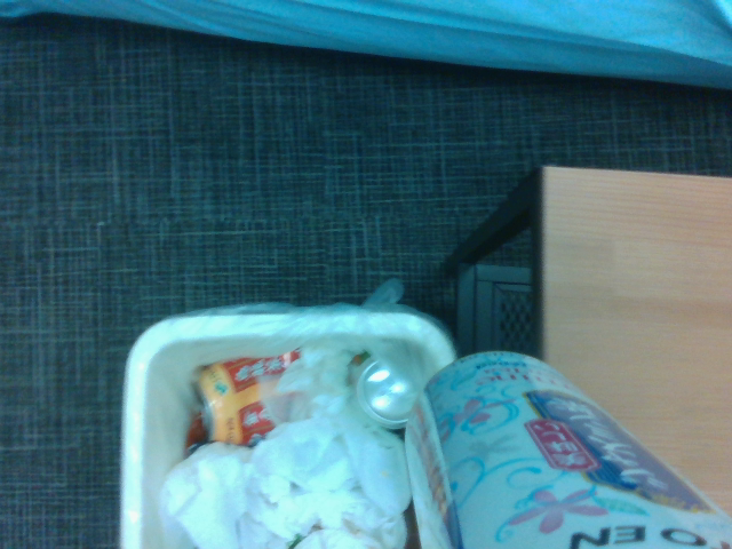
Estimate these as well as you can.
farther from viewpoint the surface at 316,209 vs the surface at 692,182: surface at 316,209
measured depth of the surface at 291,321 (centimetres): 45.6
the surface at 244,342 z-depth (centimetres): 47.4
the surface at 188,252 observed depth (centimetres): 80.8
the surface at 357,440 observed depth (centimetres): 54.8
